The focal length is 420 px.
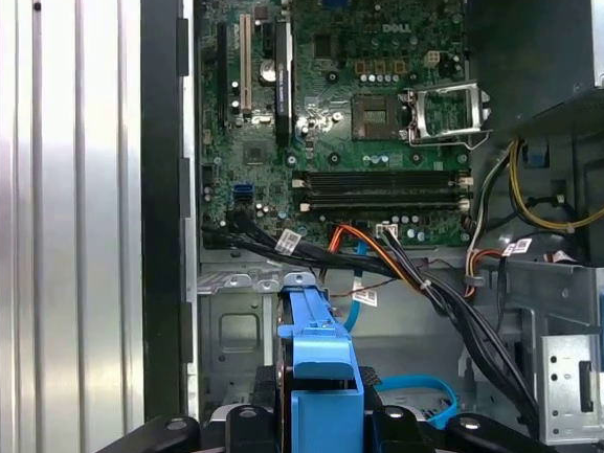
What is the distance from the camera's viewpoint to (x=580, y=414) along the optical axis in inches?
9.31

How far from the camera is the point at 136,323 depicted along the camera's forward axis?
1.239ft

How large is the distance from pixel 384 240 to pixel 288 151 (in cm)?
11.6

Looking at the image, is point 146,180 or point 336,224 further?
point 336,224

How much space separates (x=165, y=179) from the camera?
211mm

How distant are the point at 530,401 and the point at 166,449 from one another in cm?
25.1

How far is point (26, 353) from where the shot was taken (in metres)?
0.369

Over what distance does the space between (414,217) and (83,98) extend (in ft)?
1.070

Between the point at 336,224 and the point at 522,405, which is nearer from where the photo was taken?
the point at 522,405

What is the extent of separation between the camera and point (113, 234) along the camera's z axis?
379 millimetres

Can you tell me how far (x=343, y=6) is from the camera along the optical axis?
15.10 inches

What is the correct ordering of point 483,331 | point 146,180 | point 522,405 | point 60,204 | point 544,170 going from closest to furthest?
1. point 146,180
2. point 522,405
3. point 483,331
4. point 60,204
5. point 544,170

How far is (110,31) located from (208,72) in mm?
111

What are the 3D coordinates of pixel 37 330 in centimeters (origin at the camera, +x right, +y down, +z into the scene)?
(-24.4, 9.6, 37.1)

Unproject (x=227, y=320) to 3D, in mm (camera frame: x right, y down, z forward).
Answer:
(-69, 87, 380)

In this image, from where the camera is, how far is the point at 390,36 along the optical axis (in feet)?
1.267

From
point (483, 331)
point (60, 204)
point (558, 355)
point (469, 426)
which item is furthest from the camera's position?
point (60, 204)

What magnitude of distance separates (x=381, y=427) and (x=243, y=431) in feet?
0.118

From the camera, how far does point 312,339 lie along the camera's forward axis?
132mm

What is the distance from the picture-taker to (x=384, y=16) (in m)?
0.387

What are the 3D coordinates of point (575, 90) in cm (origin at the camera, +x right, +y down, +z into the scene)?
(17.1, -8.5, 26.3)

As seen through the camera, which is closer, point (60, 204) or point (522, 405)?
point (522, 405)

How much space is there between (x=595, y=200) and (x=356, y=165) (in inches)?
8.52
